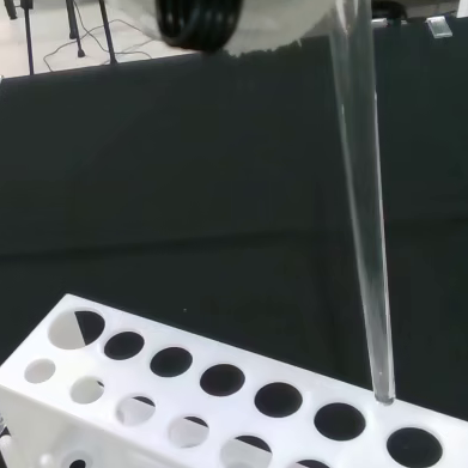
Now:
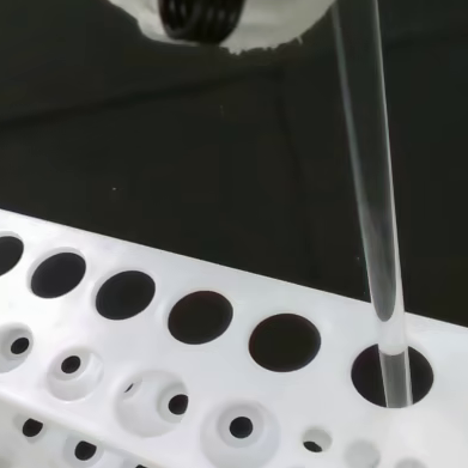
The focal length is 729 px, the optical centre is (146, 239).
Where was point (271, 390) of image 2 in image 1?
[330, 451]
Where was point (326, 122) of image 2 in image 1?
[356, 275]
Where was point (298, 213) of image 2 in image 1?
[334, 343]
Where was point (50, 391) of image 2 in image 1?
[169, 442]
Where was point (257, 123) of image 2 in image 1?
[302, 270]
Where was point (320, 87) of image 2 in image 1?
[352, 248]
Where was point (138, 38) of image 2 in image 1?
[205, 194]
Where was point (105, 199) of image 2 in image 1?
[178, 316]
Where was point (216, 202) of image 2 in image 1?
[268, 328]
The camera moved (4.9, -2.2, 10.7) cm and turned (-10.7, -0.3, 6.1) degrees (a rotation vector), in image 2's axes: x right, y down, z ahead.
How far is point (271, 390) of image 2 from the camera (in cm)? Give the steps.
Match in image 1: (330, 451)
Lens distortion: small
With the camera's turn undone = (330, 451) rotated by (10.7, 0.3, -6.1) degrees = (342, 290)
Shift in y = 290 − 390 = -100 px
Pixels from centre = 290 − 239 = 51 px
Depth = (focal length × move down − pixels from centre × move ahead) ÷ shift = (729 × (-2.2) − 51 × 10.7) ÷ (-100) = (-1603.8 − 545.7) ÷ (-100) = -2149.5 ÷ (-100) = 21.5 cm
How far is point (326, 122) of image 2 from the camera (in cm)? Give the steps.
Match in image 1: (356, 275)
Lens distortion: small
With the camera's turn undone = (356, 275) rotated by (10.7, 0.3, -6.1) degrees = (358, 115)
Shift in x = 358 − 326 = 32 px
Pixels from centre = 358 − 146 = 212 px
Depth = (focal length × move right − pixels from centre × move ahead) ÷ shift = (729 × 4.9 − 212 × 10.7) ÷ 32 = (3572.1 − 2268.4) ÷ 32 = 1303.7 ÷ 32 = 40.7 cm
